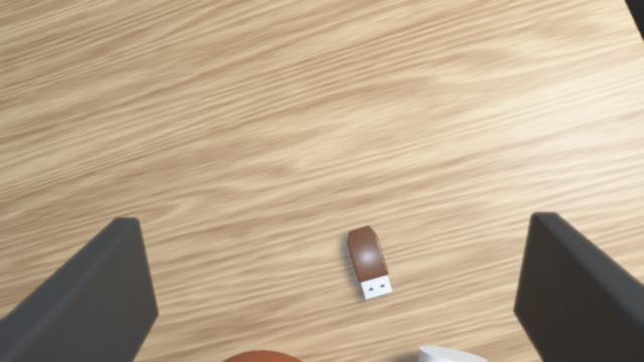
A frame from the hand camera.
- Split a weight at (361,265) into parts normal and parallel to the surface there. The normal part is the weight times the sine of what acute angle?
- 89°
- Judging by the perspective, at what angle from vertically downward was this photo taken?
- 13°
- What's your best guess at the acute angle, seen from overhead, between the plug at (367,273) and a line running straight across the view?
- 74°
